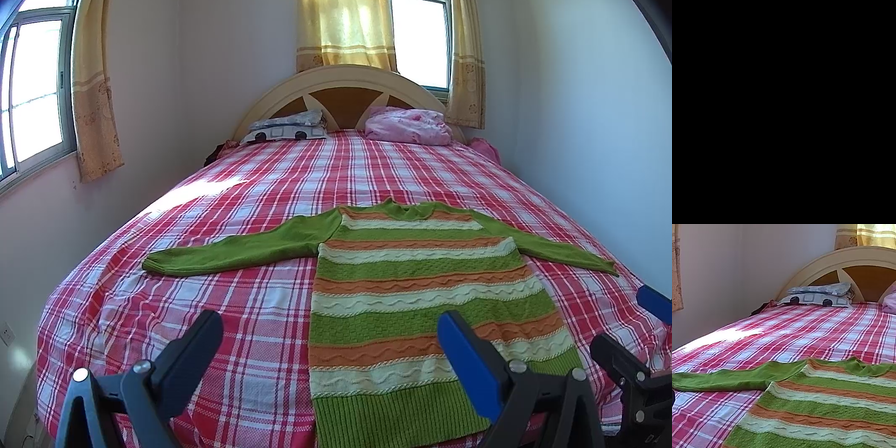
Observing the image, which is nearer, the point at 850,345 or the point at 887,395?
the point at 887,395

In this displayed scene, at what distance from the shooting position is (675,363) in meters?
0.79

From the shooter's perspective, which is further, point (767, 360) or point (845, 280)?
point (845, 280)

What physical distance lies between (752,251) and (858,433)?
2.43 meters

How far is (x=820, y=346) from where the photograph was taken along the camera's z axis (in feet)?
2.66

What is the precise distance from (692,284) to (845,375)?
176.5 centimetres

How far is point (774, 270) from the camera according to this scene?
7.702 feet

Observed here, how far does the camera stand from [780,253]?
7.490 feet

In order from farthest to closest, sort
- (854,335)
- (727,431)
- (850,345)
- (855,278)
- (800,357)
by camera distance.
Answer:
(855,278) → (854,335) → (850,345) → (800,357) → (727,431)

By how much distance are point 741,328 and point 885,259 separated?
1.37m

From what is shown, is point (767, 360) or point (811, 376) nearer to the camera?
point (811, 376)

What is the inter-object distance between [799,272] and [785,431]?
6.525 feet

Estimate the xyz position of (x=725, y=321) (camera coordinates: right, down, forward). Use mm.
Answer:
(-623, -173, 2312)

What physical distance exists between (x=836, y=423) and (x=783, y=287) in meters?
2.03

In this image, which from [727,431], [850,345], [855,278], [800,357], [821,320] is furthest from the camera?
[855,278]

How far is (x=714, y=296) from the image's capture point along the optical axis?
215.4 centimetres

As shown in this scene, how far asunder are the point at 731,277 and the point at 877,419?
226.8cm

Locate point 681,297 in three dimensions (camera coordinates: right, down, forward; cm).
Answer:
(-84.5, -35.1, 168.9)

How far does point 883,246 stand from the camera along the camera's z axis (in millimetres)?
1787

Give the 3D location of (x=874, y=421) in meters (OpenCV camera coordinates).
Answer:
(0.161, 0.152, 0.357)

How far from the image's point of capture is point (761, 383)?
0.55 meters

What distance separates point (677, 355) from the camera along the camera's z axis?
88.2cm

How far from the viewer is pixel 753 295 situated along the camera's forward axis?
2505mm
